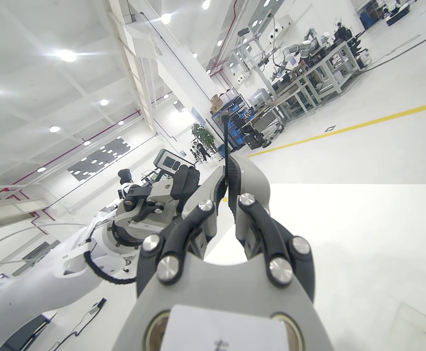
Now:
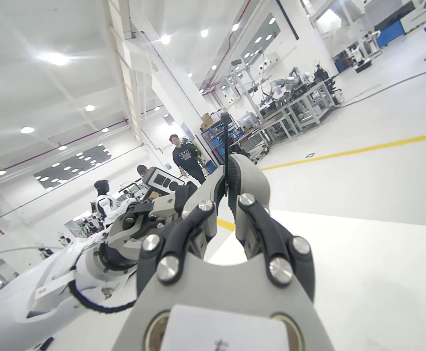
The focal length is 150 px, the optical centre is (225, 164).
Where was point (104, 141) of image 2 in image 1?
[121, 133]
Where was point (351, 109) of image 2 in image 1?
[379, 71]
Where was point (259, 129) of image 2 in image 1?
[272, 106]
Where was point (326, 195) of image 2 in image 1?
[348, 170]
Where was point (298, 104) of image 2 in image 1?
[315, 73]
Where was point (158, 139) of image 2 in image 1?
[171, 128]
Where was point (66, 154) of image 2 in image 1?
[90, 149]
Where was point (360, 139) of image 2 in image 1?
[391, 105]
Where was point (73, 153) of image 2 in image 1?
[97, 147]
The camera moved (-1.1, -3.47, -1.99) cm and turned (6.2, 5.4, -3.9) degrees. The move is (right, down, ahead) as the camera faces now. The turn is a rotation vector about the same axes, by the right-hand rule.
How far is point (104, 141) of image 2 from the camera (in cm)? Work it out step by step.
In image 1: (121, 133)
Lens distortion: small
With the camera's turn undone = (121, 133) rotated by (-6.2, -5.4, 3.9) degrees = (103, 140)
Parallax in x = 103 - 104 = -1 px, too small to triangulate
Depth: about 690.5 cm
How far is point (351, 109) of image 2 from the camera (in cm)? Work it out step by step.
In image 1: (379, 71)
Lens distortion: small
With the camera's turn undone = (379, 71) rotated by (-6.2, -5.4, 3.9) degrees = (350, 107)
Parallax in y = 107 - 109 = -2 px, too small to triangulate
Depth: about 309.4 cm
